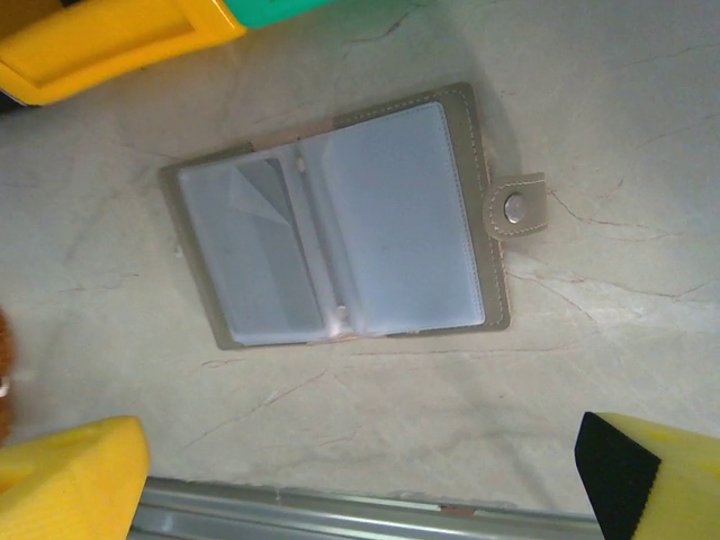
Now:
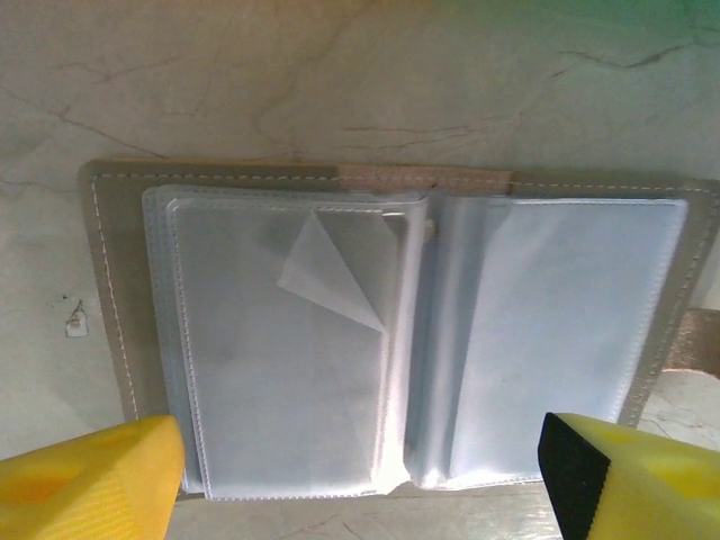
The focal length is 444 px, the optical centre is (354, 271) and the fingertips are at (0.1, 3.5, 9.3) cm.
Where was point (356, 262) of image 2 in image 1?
[261, 187]
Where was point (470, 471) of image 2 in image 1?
[382, 321]
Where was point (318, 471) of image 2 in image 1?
[290, 320]
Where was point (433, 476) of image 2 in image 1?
[360, 325]
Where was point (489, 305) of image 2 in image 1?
[342, 200]
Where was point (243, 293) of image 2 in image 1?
[220, 214]
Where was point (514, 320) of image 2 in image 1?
[361, 206]
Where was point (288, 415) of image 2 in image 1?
[262, 283]
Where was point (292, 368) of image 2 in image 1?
[254, 253]
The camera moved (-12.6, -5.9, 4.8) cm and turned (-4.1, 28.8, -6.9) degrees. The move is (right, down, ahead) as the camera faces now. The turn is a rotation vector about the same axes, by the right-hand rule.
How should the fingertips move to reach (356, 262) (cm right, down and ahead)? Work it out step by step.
In image 1: (261, 187)
Lens distortion: small
Without the rotation = (261, 187) rotated by (4.1, -28.8, 6.9) degrees = (-13, 94)
Shift in x = -13 - 356 = -369 px
Pixels from centre = -13 - 354 = -367 px
Depth = (focal length × move right - pixels from centre × move ahead) / shift = (444 × (-12.6) - (-367) × 4.8) / (-369) = (-5594.4 - (-1761.6)) / (-369) = -3832.8 / (-369) = 10.4 cm
Right of the camera = (x - centre x) × depth / focal length = (356 - 354) × 10.4 / 444 = 0.0 cm
Down from the camera = (y - centre y) × depth / focal length = (262 - 271) × 10.4 / 444 = -0.2 cm
From the fingertips = (right, down, depth) - fingertips = (0.0, -0.2, 10.4) - (0.1, 3.5, 9.3) = (-0.1, -3.7, 1.1) cm
Would closing now pinch that exact spot? no
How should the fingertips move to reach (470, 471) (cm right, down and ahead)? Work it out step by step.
In image 1: (382, 321)
Lens distortion: small
Without the rotation = (382, 321) rotated by (4.1, -28.8, 6.9) degrees = (141, 281)
Shift in x = 141 - 470 = -329 px
Pixels from centre = 141 - 354 = -213 px
Depth = (focal length × move right - pixels from centre × move ahead) / shift = (444 × (-12.6) - (-213) × 4.8) / (-329) = (-5594.4 - (-1022.4)) / (-329) = -4572 / (-329) = 13.9 cm
Right of the camera = (x - centre x) × depth / focal length = (470 - 354) × 13.9 / 444 = 3.6 cm
Down from the camera = (y - centre y) × depth / focal length = (471 - 271) × 13.9 / 444 = 6.3 cm
From the fingertips = (right, down, depth) - fingertips = (3.6, 6.3, 13.9) - (0.1, 3.5, 9.3) = (3.5, 2.8, 4.6) cm
Would closing now pinch that exact spot? no
